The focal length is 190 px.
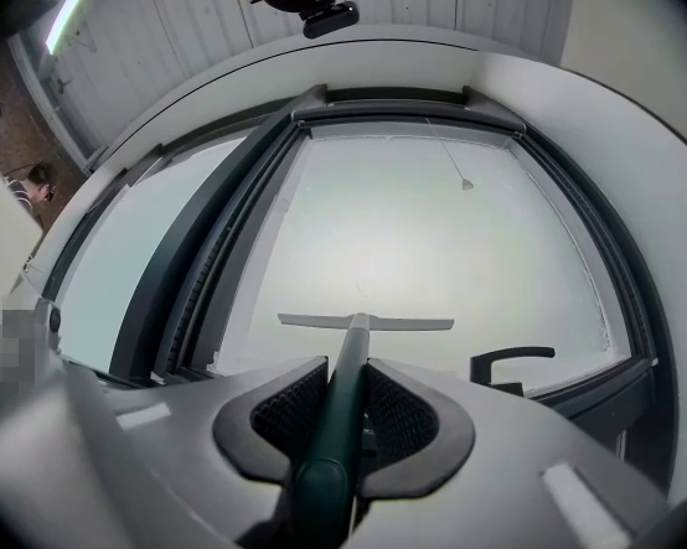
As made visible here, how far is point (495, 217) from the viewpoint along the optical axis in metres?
0.327

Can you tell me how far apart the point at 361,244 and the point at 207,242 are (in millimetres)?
260

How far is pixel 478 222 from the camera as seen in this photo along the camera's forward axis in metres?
0.325

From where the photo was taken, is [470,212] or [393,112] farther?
[393,112]

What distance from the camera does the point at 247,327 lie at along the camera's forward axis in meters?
0.276

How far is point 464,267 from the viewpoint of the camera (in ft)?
0.924

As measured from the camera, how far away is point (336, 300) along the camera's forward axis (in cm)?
28.2

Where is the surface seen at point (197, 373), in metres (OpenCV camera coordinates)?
(-0.193, 0.131, 0.198)

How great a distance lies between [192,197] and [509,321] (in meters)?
0.600

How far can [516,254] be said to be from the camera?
27.8cm

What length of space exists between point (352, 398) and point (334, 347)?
164 mm

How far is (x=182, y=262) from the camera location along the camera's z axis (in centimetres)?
23.8

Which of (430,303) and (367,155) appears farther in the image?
(367,155)

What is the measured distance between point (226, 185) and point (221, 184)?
0.036ft

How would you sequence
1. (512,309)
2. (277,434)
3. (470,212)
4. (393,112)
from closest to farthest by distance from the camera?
(277,434) → (512,309) → (470,212) → (393,112)

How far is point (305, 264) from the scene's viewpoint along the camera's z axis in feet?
1.055

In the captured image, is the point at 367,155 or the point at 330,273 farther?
the point at 367,155

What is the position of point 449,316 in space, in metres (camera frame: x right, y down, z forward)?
(0.153, 0.062, 0.245)

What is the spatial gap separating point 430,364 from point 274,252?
319mm

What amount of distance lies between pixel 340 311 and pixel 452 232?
0.254 m

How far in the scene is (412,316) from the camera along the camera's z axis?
254 millimetres

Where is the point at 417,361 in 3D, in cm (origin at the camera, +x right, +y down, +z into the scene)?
(9.5, 11.4, 22.2)

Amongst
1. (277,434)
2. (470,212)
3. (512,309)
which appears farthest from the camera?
(470,212)
